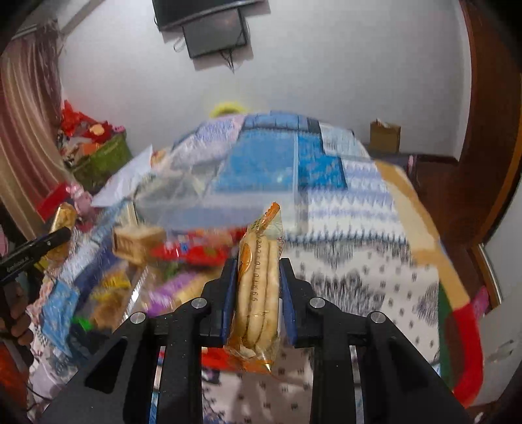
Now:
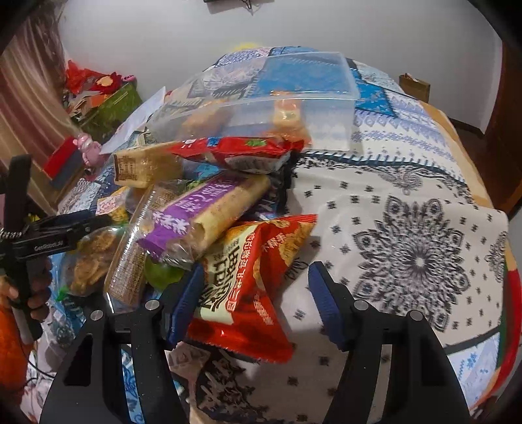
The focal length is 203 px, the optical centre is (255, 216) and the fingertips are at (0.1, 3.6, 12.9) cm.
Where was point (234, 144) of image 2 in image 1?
[197, 254]
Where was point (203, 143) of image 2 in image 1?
[178, 250]
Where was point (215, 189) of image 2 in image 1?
[188, 276]
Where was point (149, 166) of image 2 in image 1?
[143, 248]
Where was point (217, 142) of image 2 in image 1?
[187, 250]
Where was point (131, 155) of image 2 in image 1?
[129, 238]
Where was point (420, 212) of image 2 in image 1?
[339, 284]
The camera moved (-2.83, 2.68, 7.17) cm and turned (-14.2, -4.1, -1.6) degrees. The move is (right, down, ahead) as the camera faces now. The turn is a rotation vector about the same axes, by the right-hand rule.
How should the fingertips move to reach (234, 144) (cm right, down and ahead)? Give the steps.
Match in image 1: (197, 254)
Lens distortion: too large to triangulate
Depth by eye ≈ 12.3 cm
Right of the camera ≈ -1.3 cm
Down from the camera ≈ -4.6 cm
Offset = (right, down, depth) - fingertips = (-1.3, -4.6, 12.3) - (0.1, 3.6, 12.9) = (-1.4, -8.2, -0.6) cm
Would the fingertips close on that exact spot? no
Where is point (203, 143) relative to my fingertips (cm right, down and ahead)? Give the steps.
Match in image 1: (178, 250)
Lens distortion: too large to triangulate
Depth by eye ≈ 12.4 cm
Right of the camera ≈ -3.4 cm
Down from the camera ≈ -4.8 cm
Offset = (right, down, depth) - fingertips = (-3.4, -4.8, 12.4) - (0.1, 3.6, 12.9) = (-3.5, -8.4, -0.5) cm
Would the fingertips close on that exact spot? no
